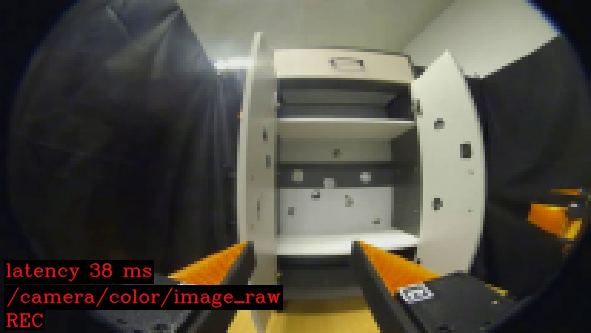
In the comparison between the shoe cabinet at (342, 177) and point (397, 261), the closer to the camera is point (397, 261).
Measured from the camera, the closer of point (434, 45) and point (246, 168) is point (246, 168).
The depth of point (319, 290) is 57.6 centimeters.
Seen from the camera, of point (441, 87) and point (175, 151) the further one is point (175, 151).
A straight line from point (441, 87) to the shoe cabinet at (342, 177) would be 57.2 centimeters long.
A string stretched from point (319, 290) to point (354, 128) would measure 67.9 centimeters.
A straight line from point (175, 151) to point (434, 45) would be 275.3 centimeters long.
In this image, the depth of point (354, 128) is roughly 68.6 centimeters.
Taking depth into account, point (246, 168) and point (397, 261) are 28.5 centimeters apart.
